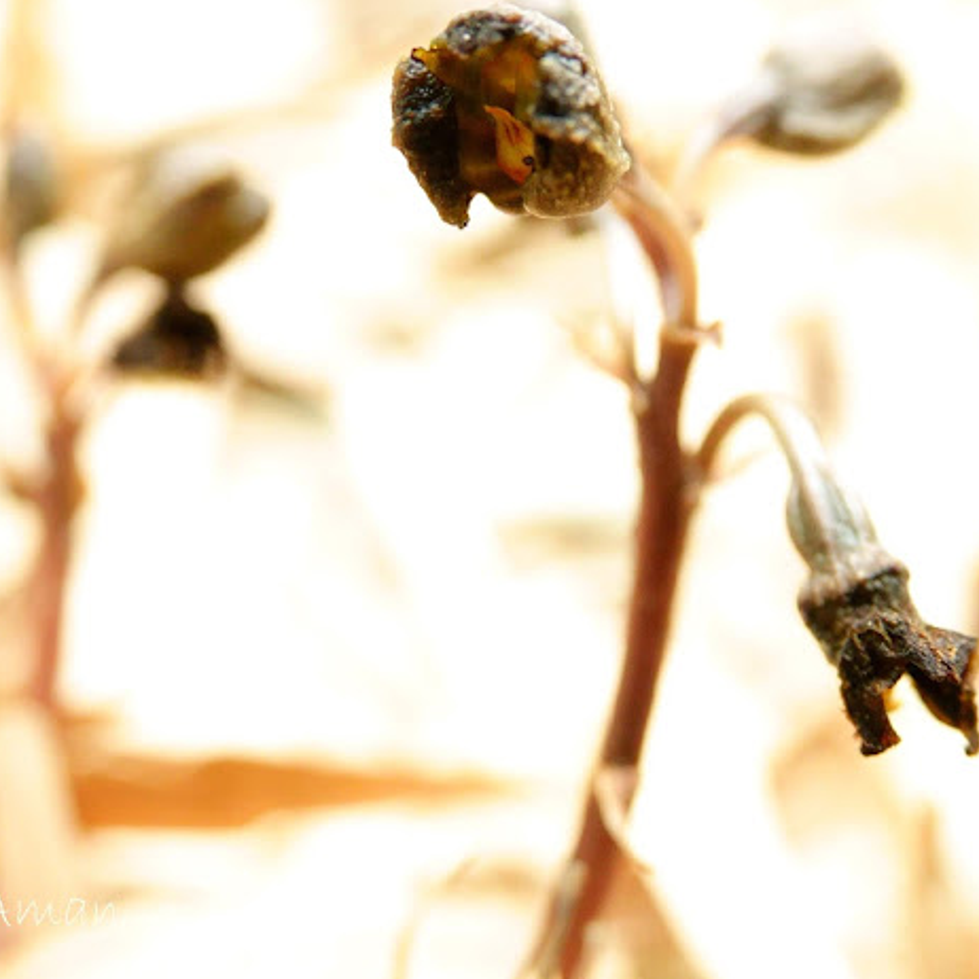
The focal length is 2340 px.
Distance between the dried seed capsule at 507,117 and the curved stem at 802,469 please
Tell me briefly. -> About 1.3 centimetres apart.
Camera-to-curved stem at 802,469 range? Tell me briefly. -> 6.1 centimetres.
